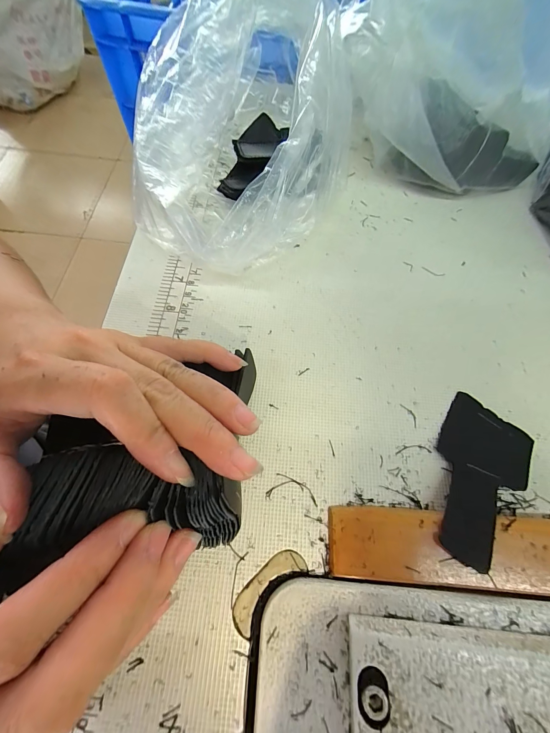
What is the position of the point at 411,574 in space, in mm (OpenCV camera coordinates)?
(65, 99, 143)

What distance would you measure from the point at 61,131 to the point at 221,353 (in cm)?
189.2

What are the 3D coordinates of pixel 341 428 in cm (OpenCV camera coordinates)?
(4.0, 3.7, 17.8)

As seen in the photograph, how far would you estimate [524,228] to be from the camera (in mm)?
253

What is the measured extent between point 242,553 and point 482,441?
147 mm

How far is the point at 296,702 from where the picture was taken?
12.6 centimetres

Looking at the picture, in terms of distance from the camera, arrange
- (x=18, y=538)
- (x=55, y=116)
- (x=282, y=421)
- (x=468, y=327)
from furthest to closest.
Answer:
1. (x=55, y=116)
2. (x=468, y=327)
3. (x=282, y=421)
4. (x=18, y=538)

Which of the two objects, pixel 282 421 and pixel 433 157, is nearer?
pixel 282 421

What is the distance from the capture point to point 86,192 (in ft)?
4.633

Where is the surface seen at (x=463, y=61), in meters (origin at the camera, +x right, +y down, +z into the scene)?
(0.164, -0.265, 0.261)

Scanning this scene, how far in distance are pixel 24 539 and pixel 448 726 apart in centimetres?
16.9

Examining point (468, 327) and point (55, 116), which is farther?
point (55, 116)

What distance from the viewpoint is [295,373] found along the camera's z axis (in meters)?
0.191

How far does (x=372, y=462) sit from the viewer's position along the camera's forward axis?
0.562ft

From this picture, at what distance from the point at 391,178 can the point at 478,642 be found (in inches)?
12.57

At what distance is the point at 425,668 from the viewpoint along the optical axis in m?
0.120

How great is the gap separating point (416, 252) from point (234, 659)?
27.5cm

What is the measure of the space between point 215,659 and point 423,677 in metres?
0.087

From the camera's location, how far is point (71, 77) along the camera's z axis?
1435mm

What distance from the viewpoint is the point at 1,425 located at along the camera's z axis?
124 mm

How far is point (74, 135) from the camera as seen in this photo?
1371 millimetres

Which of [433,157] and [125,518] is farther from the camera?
[433,157]

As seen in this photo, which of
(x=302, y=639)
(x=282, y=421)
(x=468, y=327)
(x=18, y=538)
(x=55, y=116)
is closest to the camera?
(x=18, y=538)
